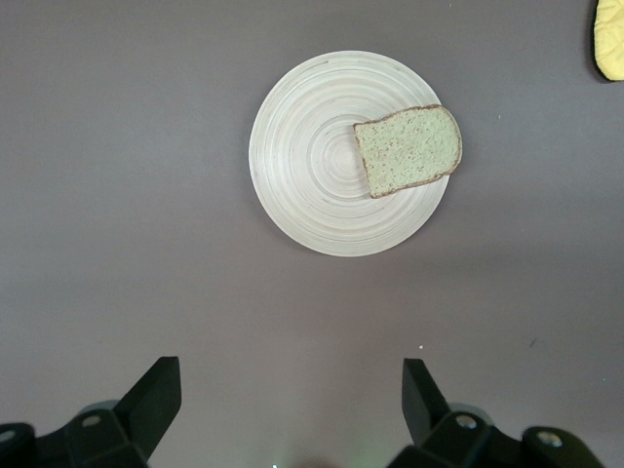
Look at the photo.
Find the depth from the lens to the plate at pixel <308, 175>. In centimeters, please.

Depth: 60.4 centimeters.

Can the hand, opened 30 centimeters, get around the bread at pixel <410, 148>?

yes

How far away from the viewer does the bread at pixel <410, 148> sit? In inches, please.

About 21.8 inches.

